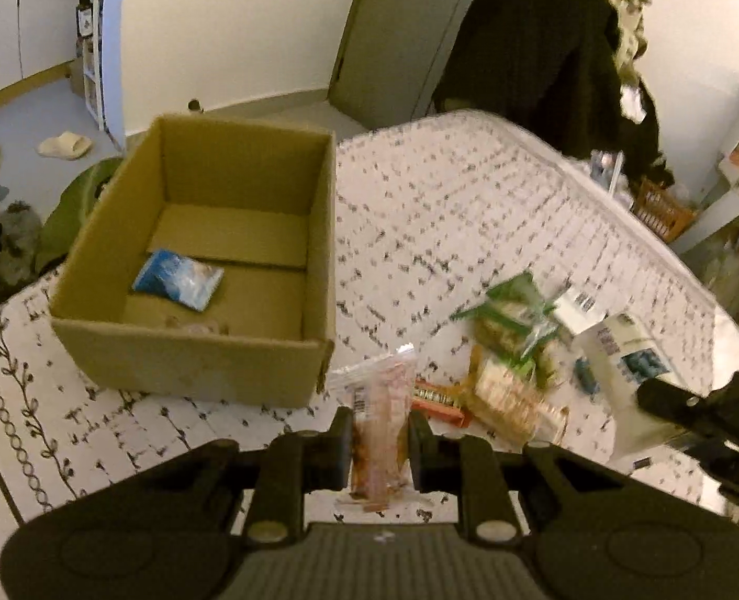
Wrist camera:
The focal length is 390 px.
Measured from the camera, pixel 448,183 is 0.471m away.
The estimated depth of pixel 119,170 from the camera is 0.217m.
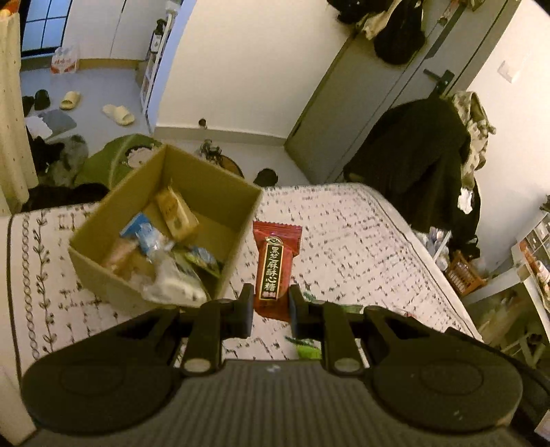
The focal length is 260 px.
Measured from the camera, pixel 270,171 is 1.350m away.
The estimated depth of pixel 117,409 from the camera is 0.037m.
